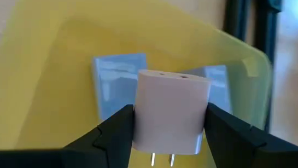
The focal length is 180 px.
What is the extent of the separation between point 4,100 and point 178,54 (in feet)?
0.528

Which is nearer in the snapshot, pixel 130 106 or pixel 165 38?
pixel 130 106

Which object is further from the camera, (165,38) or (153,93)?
(165,38)

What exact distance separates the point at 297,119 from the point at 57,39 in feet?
1.148

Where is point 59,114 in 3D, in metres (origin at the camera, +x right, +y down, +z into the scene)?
(-0.075, 0.026, 0.151)

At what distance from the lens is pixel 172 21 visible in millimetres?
193

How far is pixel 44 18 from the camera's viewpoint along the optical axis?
15.0 cm

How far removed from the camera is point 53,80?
0.151 metres

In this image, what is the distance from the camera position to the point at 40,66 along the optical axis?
0.148 m

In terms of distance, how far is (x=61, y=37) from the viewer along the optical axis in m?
0.154

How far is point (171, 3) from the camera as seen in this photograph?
19.4cm

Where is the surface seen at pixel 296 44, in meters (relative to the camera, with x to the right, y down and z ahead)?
(0.240, -0.063, 0.276)

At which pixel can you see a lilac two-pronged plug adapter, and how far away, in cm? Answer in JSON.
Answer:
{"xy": [172, 111], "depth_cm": 9.5}

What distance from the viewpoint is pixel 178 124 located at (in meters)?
0.096

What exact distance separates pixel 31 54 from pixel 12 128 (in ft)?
0.198

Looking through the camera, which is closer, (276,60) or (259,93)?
(259,93)

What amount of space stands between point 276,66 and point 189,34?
0.159 meters

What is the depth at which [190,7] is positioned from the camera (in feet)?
0.666
